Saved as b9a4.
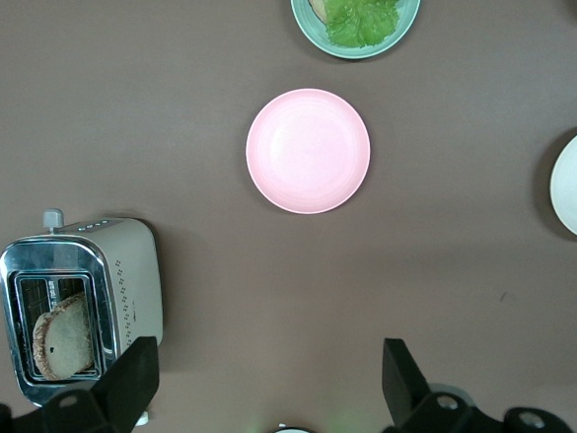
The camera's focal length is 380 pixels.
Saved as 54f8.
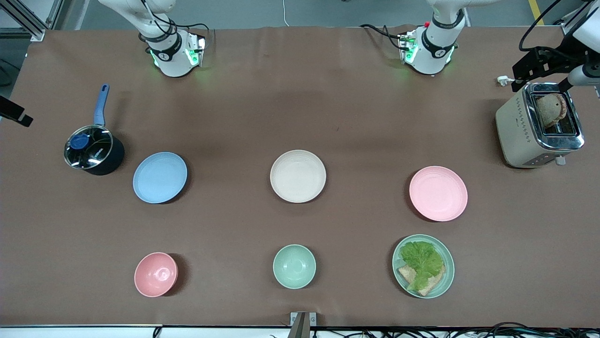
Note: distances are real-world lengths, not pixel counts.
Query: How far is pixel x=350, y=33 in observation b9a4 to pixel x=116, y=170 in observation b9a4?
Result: 44.7 cm.
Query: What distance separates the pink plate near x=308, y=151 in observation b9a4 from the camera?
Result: 63.4 cm.
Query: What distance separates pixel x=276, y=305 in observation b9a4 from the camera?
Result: 68.3 cm.
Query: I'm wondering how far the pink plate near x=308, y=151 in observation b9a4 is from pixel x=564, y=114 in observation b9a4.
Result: 41.9 cm.
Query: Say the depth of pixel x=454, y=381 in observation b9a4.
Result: 68.9 cm.
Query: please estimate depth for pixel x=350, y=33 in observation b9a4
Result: 58.6 cm.
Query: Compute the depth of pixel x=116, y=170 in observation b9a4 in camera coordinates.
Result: 66.0 cm.
